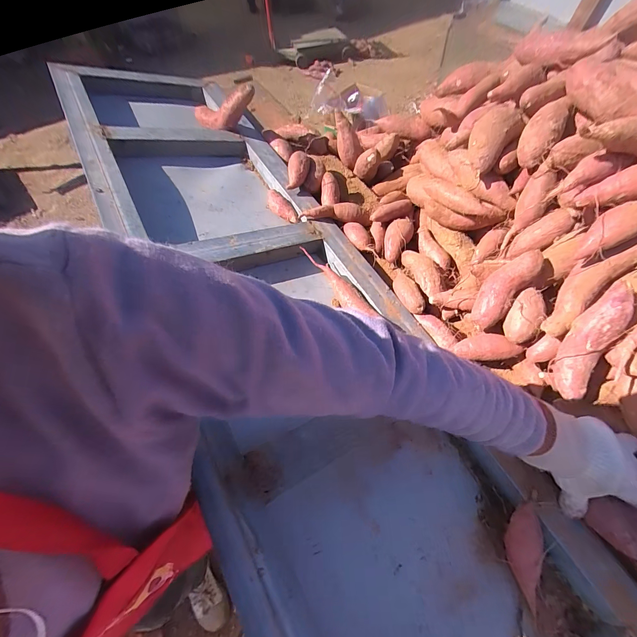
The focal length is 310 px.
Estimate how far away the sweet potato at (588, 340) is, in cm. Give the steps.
Edge pixels: (629, 283), (556, 392)
True size ~ 17.1 cm
Size in pixels = sqrt((629 - 556)**2 + (392 - 283)**2) = 131 px
Depth = focal length * true size / size in pixels = 310 * 17.1 / 131 = 40.5 cm
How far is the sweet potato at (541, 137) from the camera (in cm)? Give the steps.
Edge pixels: (570, 100), (517, 161)
True size ~ 12.4 cm
Size in pixels = sqrt((570 - 517)**2 + (161 - 100)**2) = 81 px
Depth = focal length * true size / size in pixels = 310 * 12.4 / 81 = 47.5 cm
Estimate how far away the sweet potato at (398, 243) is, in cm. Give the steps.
Edge pixels: (411, 219), (385, 260)
True size ~ 9.5 cm
Size in pixels = sqrt((411 - 385)**2 + (260 - 219)**2) = 49 px
Depth = focal length * true size / size in pixels = 310 * 9.5 / 49 = 60.1 cm
